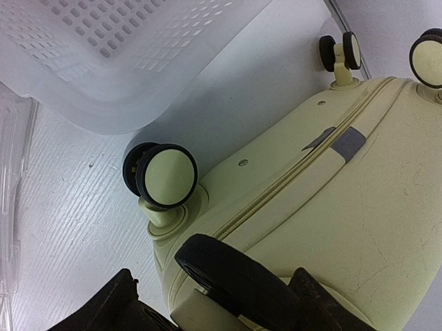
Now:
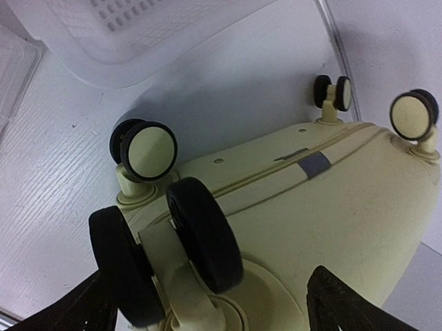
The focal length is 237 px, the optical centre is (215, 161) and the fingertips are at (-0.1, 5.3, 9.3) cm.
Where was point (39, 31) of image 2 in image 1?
[26, 87]
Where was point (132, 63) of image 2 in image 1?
[143, 98]
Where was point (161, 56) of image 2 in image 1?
[173, 82]
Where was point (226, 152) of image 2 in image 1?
[248, 149]
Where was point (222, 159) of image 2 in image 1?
[246, 160]
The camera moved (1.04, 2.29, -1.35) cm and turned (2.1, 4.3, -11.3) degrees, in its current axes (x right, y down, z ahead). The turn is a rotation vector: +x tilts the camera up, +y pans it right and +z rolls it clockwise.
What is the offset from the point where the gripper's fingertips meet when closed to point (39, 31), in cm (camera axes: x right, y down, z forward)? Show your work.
Same point in image 1: (26, 87)
Lens distortion: too large to triangulate
Depth ≈ 9.4 cm
Right of the camera ≈ -10.0 cm
Down from the camera ≈ -7.5 cm
Offset = (right, down, depth) - fingertips = (-10.0, -7.5, 9.4) - (-0.1, 5.3, 9.3) = (-9.9, -12.8, 0.1) cm
Would the fingertips close on that exact spot? no
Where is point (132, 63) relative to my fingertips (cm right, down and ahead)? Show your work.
Same point in image 1: (143, 98)
Lens distortion: too large to triangulate
Depth ≈ 12.9 cm
Right of the camera ≈ -5.0 cm
Down from the camera ≈ -6.0 cm
Offset = (right, down, depth) - fingertips = (-5.0, -6.0, 12.9) - (-0.1, 5.3, 9.3) = (-4.9, -11.3, 3.6) cm
Would the fingertips close on that exact spot? no
